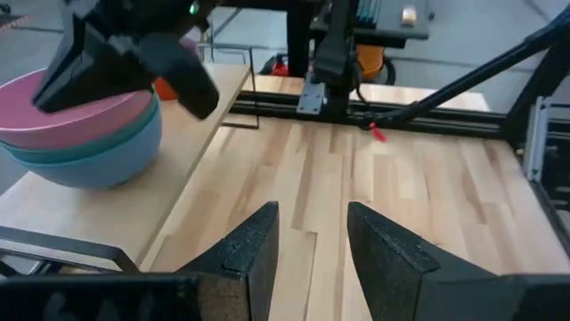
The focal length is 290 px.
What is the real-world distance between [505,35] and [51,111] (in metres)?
3.811

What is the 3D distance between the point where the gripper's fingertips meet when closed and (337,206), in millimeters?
386

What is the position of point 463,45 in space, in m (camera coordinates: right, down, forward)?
(1.694, -1.130, 2.747)

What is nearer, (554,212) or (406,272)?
(406,272)

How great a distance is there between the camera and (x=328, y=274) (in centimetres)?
40.4

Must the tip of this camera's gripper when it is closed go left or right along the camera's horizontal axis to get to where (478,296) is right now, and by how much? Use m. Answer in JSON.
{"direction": "right", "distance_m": 0.019}

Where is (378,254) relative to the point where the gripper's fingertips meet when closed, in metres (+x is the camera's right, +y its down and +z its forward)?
(0.014, 0.005, -0.033)

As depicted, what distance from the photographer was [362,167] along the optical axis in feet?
1.799

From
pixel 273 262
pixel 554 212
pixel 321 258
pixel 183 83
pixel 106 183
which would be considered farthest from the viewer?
pixel 554 212

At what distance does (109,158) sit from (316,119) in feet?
1.480

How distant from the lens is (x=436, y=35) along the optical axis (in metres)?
2.924

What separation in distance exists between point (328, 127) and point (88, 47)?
48.3 cm

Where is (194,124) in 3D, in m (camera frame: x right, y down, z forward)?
(-0.132, -0.056, 0.410)

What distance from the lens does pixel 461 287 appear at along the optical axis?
46 mm

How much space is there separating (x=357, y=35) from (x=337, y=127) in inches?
16.59

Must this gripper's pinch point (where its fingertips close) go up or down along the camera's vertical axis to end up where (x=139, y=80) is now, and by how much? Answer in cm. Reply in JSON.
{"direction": "up", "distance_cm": 8.6}

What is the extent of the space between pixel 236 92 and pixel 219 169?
15.5cm

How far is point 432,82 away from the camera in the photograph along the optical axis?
7.544 ft

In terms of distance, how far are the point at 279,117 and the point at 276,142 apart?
8.5 cm

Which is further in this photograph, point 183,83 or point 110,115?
point 110,115

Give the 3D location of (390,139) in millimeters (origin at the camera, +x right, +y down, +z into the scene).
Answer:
(216, -50, 604)

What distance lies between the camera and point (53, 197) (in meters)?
0.317

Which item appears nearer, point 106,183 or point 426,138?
point 106,183

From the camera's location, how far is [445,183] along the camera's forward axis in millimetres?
516

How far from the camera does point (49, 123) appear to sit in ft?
1.000

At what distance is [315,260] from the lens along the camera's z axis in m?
0.418

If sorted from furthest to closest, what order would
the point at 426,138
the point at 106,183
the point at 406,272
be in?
1. the point at 426,138
2. the point at 106,183
3. the point at 406,272
